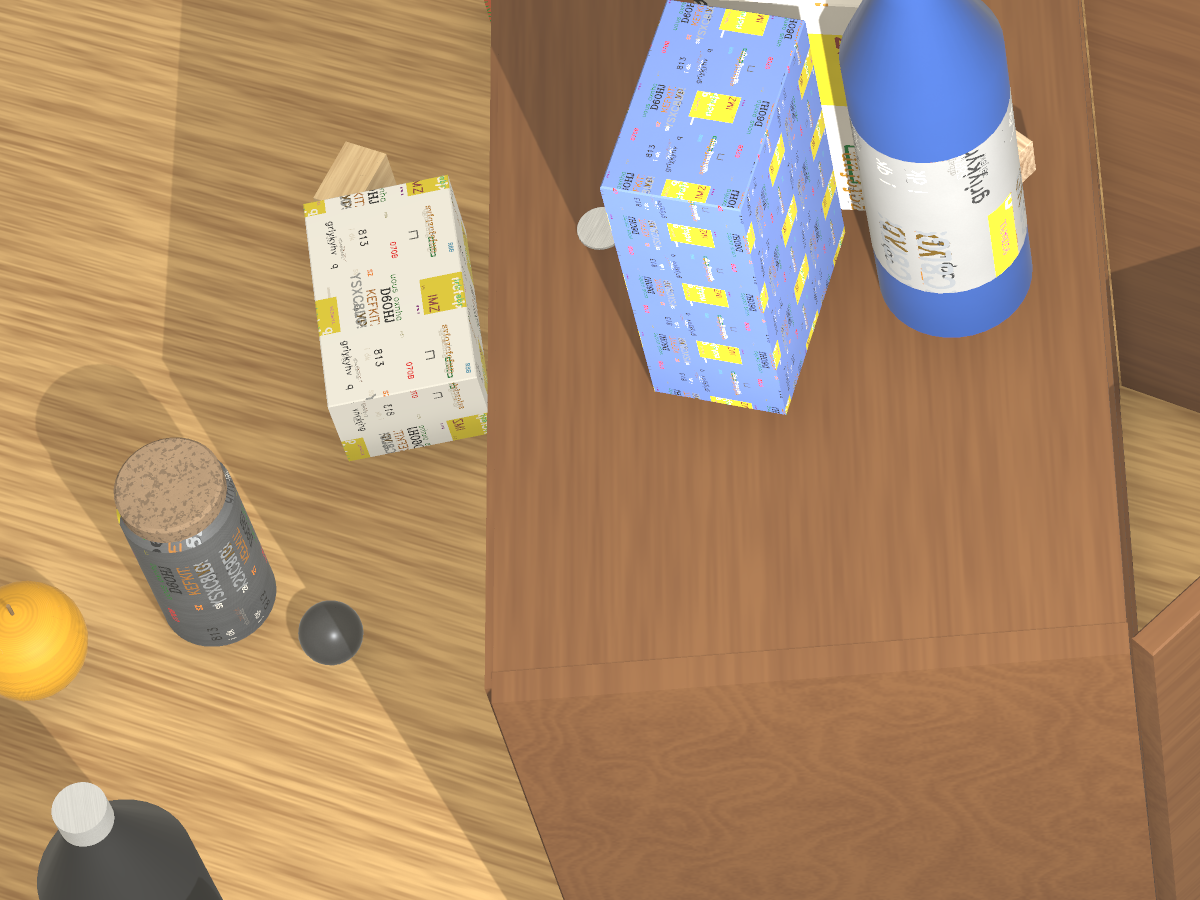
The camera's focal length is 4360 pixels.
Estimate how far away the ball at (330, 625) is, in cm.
265.7
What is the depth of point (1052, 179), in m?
2.173
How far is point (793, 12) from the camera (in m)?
2.045
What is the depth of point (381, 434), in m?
2.729
